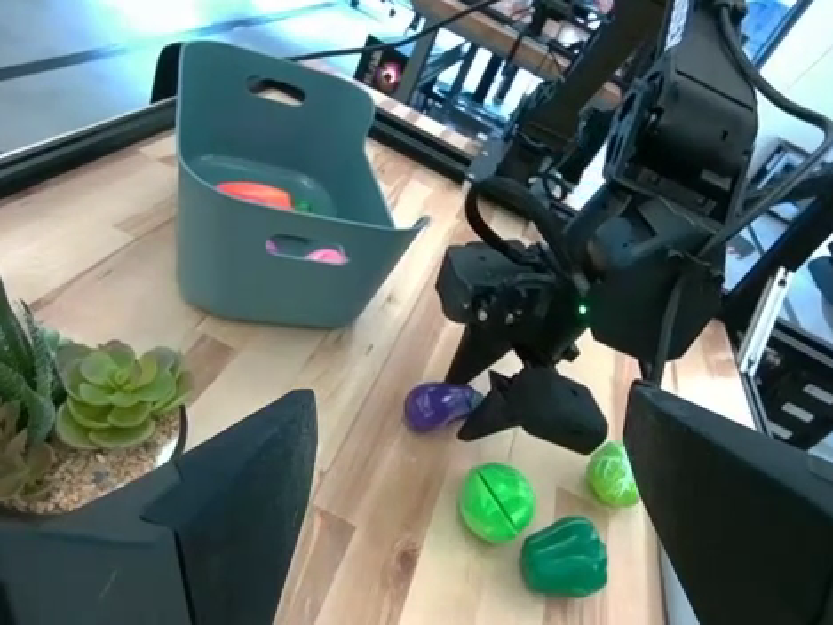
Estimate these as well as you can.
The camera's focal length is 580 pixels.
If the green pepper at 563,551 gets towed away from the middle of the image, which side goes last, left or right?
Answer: left
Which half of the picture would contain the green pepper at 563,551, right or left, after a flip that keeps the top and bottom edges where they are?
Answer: left
